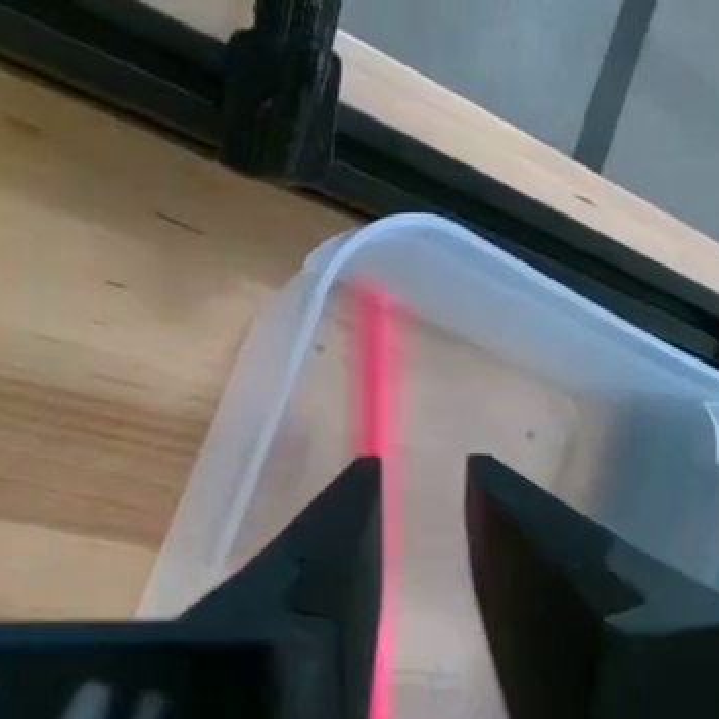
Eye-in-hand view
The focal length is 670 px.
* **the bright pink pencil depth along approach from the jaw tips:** 8 cm
